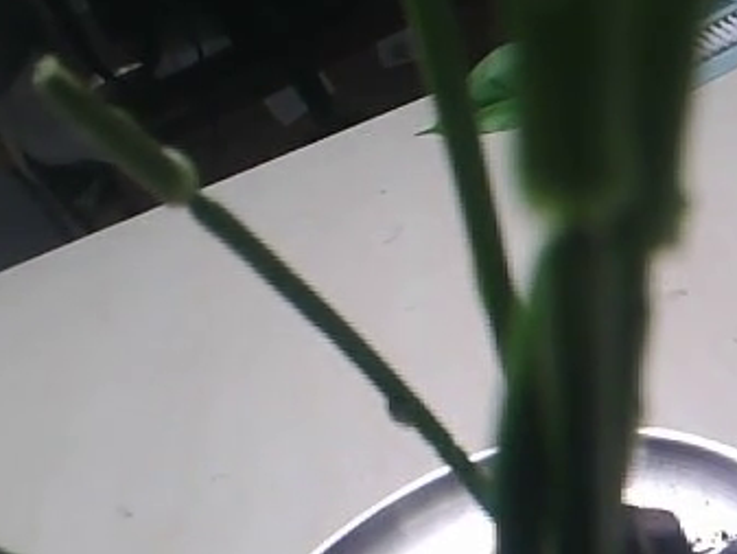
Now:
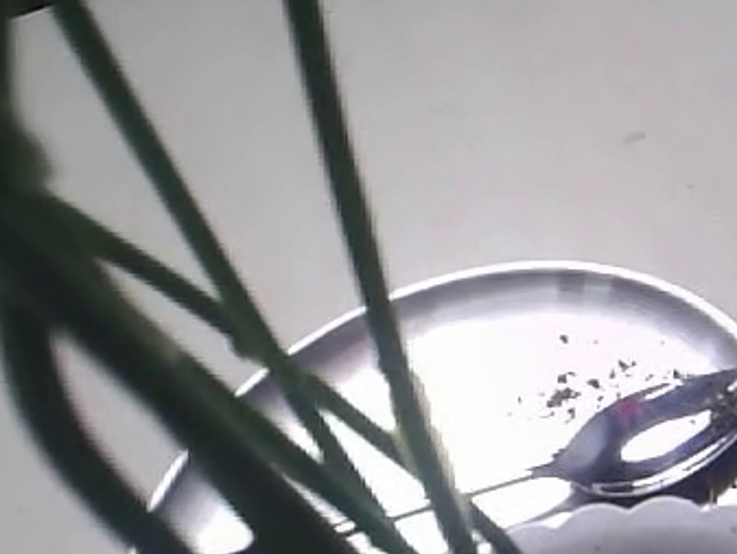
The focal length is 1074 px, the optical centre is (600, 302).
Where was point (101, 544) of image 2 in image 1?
out of view
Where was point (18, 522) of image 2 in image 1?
out of view
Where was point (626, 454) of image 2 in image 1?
out of view
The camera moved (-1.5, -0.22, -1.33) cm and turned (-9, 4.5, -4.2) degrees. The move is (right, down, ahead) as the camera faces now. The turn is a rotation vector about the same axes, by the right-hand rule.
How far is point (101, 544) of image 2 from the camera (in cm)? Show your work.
In image 1: out of view, so can't triangulate
Estimated depth ≈ 34.8 cm
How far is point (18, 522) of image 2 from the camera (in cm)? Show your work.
In image 1: out of view, so can't triangulate
Estimated depth ≈ 36.4 cm
